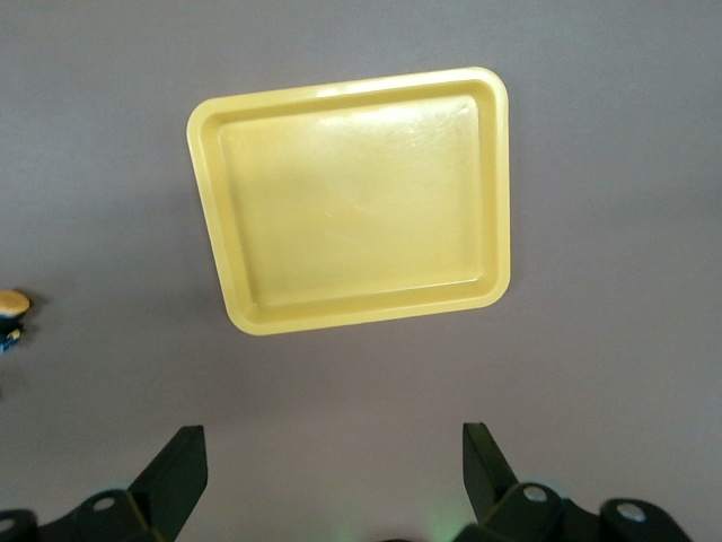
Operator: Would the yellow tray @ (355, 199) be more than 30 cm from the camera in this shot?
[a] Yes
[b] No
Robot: a
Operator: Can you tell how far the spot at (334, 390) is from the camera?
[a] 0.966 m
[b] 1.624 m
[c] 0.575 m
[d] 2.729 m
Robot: c
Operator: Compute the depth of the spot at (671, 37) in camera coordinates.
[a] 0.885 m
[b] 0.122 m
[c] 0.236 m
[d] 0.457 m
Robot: d
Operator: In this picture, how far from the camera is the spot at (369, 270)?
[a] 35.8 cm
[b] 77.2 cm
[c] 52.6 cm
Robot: c
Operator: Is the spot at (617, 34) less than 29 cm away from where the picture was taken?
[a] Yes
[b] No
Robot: b
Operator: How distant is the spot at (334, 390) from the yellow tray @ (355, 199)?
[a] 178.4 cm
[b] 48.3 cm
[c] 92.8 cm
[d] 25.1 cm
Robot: d
